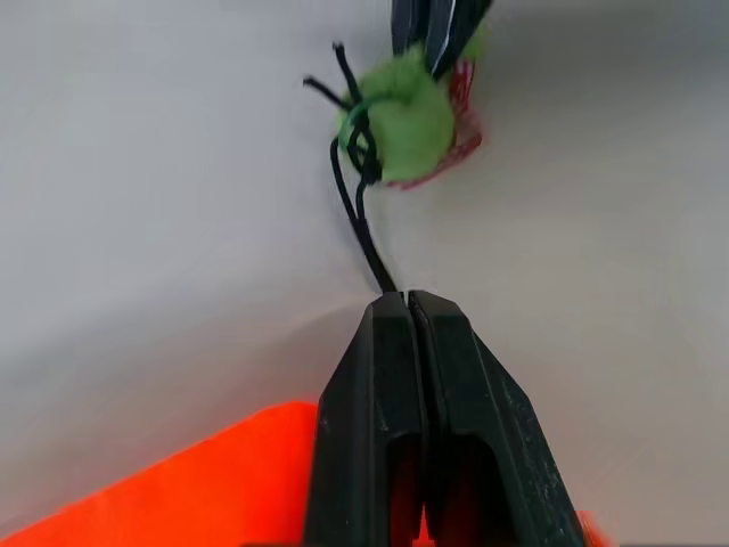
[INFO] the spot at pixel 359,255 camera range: 14 cm.
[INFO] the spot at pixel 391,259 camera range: 13 cm.
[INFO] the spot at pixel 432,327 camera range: 7 cm.
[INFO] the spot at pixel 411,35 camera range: 14 cm.
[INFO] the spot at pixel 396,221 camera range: 14 cm.
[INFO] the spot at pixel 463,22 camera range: 14 cm.
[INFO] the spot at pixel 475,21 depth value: 14 cm.
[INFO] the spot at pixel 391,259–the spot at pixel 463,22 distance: 8 cm.
